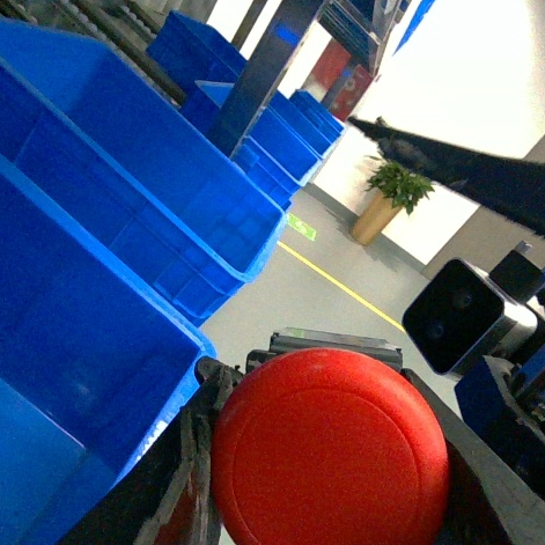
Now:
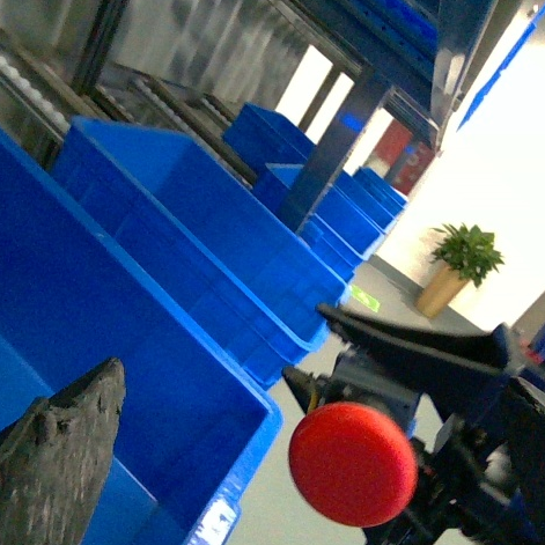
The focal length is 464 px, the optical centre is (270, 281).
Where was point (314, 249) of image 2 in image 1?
[249, 175]
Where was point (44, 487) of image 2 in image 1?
on the gripper
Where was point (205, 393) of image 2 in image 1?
[130, 332]
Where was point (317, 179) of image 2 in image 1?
[250, 99]
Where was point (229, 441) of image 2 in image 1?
[160, 381]
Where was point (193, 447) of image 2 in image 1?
[121, 389]
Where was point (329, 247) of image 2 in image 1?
[264, 172]
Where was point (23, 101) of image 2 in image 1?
out of view
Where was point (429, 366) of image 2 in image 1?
moved
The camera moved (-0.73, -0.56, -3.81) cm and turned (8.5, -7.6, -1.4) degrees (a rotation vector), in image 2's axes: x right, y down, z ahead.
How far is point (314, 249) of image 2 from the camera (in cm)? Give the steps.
In image 1: (249, 175)
Lens distortion: small
Corrected for the turn = (249, 175) rotated by (-8.5, 7.6, 1.4) degrees = (312, 246)
Shift in y = 246 − 249 = -3 px, too small to triangulate
Depth by eye ≈ 108.4 cm
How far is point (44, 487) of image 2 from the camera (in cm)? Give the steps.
In image 1: it moves with the camera, so can't triangulate
Depth by eye ≈ 7.0 cm
